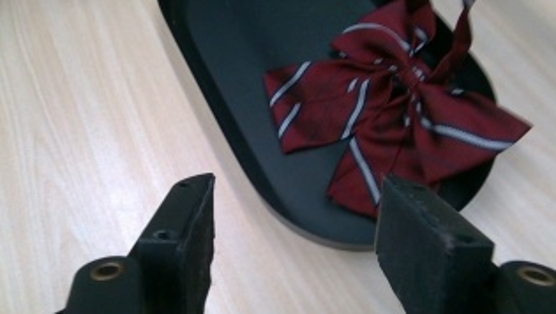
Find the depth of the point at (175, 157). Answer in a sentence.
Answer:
I'd say 0.267m.
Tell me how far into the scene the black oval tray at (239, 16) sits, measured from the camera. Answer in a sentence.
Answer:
It's roughly 0.305m from the lens.
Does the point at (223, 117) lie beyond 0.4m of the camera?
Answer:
no
